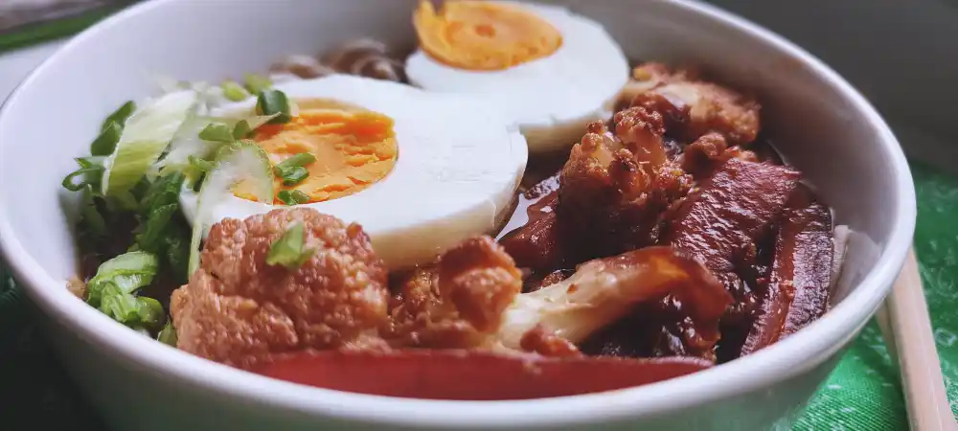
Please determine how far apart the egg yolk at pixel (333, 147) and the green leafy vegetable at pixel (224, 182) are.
0.8 inches
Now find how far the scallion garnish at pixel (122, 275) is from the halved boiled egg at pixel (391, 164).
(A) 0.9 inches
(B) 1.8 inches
(B)
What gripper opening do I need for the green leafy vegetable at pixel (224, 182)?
0.4 inches
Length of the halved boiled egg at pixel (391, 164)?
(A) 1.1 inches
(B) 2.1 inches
(B)
